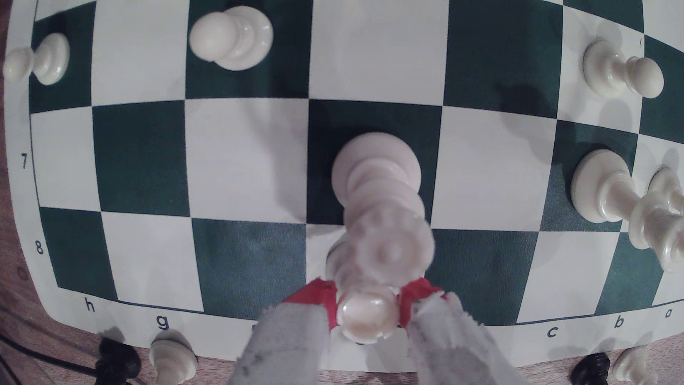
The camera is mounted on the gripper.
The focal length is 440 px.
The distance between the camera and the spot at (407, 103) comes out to 12 cm.
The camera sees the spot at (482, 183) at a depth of 12 cm.
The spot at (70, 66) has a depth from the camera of 11 cm.
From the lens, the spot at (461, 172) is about 12 cm away.
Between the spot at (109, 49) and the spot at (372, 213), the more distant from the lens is the spot at (109, 49).
